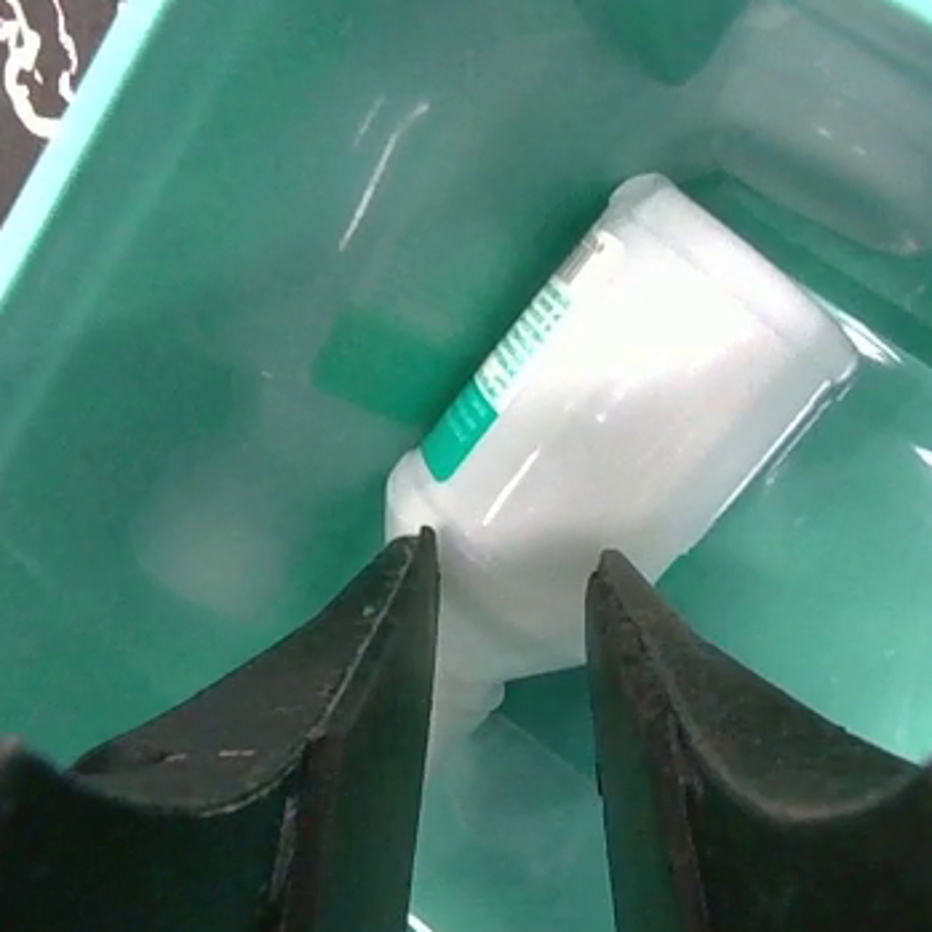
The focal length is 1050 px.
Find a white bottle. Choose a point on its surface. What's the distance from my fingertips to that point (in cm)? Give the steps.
Where the fingertips would meet: pixel (507, 573), depth ~ 14.9 cm
White bottle: pixel (666, 364), depth ~ 14.2 cm
Ahead = object depth - fingertip depth = 14.2 - 14.9 = -0.7 cm
Right of the fingertips ~ 2.2 cm
Down from the fingertips ~ -2.9 cm
Distance = sqrt(ahead**2 + right**2 + down**2) = sqrt((-0.7)**2 + 2.2**2 + (-2.9)**2) = 3.7 cm
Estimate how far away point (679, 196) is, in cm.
14.2
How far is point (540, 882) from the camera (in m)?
0.19
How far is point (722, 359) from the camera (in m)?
0.14
